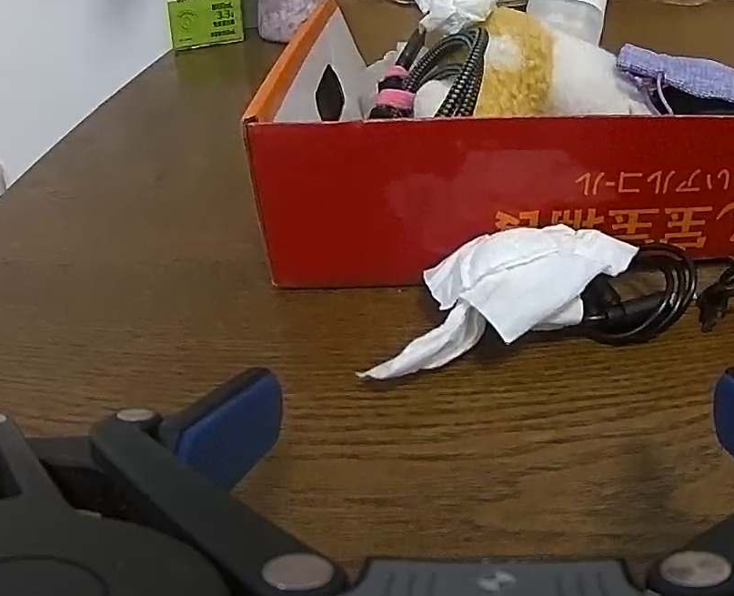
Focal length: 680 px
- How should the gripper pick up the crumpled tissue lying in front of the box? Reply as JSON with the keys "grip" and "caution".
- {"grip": "pinch the raised middle of the tissue gently and lift straight up", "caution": "avoid tearing it or catching the black cable beside it"}
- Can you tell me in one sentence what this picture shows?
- A gripper with blue-padded fingers faces a wooden table holding an open box of assorted items, with a crumpled white tissue and a coiled black cable in front of it.
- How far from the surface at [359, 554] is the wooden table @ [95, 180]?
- Roughly 29.7 cm
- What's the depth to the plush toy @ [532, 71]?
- Roughly 30.4 cm
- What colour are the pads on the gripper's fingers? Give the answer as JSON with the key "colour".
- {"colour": "blue"}
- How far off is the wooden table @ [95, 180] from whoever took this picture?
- Roughly 38.4 cm
